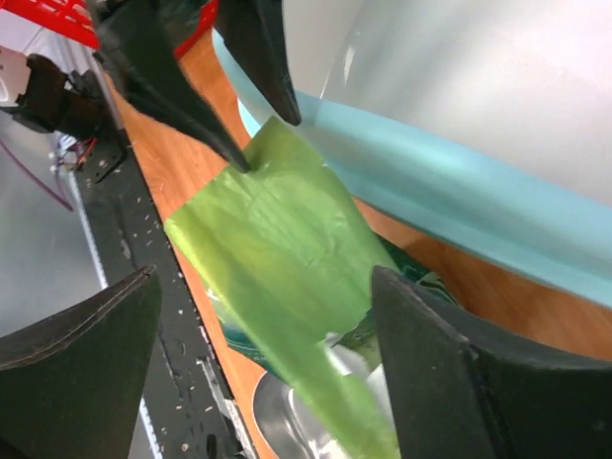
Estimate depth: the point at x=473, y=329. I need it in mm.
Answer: Estimated at 92 millimetres.
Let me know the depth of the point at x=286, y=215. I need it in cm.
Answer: About 24.9 centimetres from the camera.
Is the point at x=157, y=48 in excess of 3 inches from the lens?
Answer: Yes
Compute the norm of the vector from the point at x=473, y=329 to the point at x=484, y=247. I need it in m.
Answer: ~0.198 metres
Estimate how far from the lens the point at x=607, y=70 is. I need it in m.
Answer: That's 0.349 metres.
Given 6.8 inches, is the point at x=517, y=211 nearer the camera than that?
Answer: No
